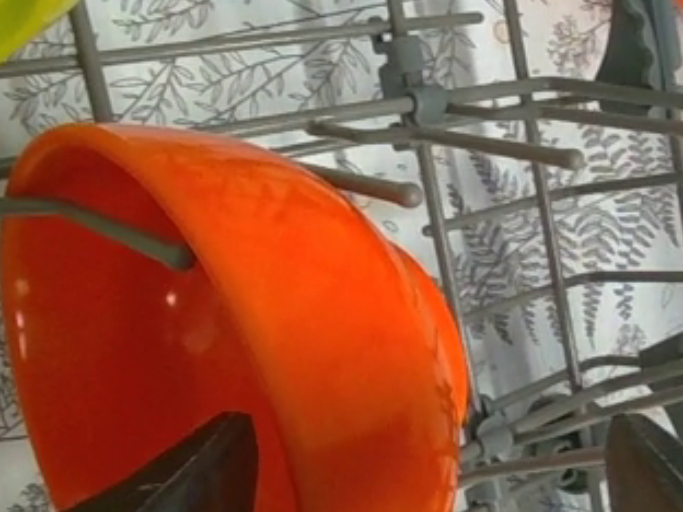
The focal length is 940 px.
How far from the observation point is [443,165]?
32.1cm

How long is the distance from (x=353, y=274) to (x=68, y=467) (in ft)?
0.304

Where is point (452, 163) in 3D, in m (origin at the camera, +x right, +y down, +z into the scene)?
(0.039, -0.032, 0.322)

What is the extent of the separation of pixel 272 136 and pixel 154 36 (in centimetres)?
4.4

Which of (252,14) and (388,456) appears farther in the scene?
(252,14)

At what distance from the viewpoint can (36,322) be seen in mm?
199

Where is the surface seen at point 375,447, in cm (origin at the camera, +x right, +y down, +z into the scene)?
(0.5, 2.7, 13.0)

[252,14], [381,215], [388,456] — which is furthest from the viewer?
[381,215]

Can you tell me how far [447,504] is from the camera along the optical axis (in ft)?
0.463

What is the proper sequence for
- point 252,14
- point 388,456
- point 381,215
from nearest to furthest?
point 388,456, point 252,14, point 381,215

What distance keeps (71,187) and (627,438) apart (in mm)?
106

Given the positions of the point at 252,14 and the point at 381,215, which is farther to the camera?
the point at 381,215

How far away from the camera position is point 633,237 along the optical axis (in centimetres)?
37.2

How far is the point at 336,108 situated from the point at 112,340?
0.395 ft

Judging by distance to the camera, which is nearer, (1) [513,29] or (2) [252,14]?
(2) [252,14]

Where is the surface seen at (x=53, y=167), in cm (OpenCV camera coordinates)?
(-4.8, -1.5, 16.8)

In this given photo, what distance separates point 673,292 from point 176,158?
29.2 cm

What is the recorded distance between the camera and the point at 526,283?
34.0cm

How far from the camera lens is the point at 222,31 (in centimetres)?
27.9

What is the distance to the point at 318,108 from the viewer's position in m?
0.296

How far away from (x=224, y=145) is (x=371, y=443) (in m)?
0.058

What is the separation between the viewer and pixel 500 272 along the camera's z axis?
1.093ft

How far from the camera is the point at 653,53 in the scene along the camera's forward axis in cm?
25.5
